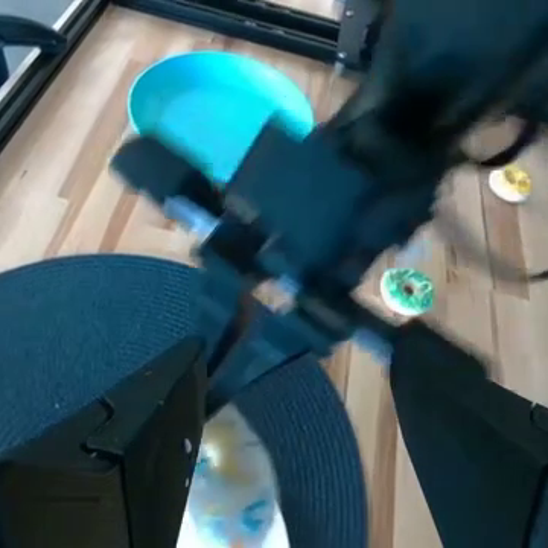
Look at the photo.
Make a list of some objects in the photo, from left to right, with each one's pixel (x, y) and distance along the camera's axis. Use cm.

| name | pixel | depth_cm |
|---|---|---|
| turquoise plate | [210, 107] | 57.2 |
| green frosted donut | [407, 291] | 46.2 |

